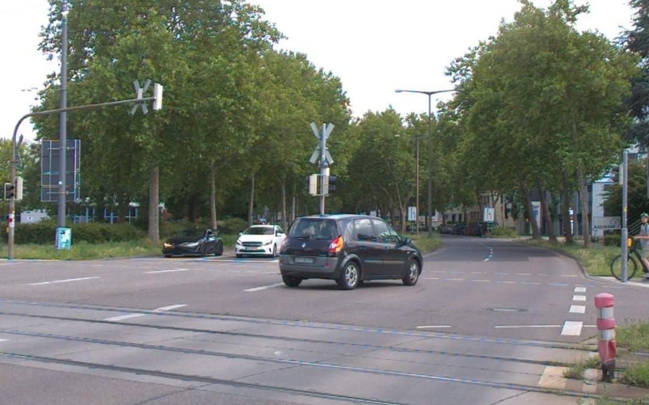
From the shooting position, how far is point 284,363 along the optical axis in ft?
33.8

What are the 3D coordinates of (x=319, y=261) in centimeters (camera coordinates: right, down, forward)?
(-11, 120, 1995)

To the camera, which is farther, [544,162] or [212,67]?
[544,162]

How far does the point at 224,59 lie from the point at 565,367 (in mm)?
43132

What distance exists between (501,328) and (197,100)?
35288 mm

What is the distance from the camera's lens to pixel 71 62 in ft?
161

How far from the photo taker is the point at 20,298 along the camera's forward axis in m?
18.0

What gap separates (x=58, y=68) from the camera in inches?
2016

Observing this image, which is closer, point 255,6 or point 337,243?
point 337,243

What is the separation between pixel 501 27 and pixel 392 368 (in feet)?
132

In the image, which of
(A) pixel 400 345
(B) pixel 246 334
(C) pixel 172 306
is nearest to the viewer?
(A) pixel 400 345

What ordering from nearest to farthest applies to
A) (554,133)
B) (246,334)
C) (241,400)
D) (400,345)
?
(241,400), (400,345), (246,334), (554,133)

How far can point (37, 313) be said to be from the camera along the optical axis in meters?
15.3

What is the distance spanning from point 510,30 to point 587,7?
13.8 ft

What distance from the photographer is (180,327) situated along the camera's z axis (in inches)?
527

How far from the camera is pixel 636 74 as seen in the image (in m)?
49.5

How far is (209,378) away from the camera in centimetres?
929

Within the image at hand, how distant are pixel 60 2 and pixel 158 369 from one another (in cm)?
3515

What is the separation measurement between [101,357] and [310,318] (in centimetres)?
493

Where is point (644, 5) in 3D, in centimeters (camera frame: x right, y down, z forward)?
(1618, -951, 4763)

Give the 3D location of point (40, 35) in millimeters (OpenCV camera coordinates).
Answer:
(-15791, -8849, 52995)

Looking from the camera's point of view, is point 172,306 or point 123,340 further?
point 172,306

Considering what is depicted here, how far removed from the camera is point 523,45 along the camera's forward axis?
48.6m
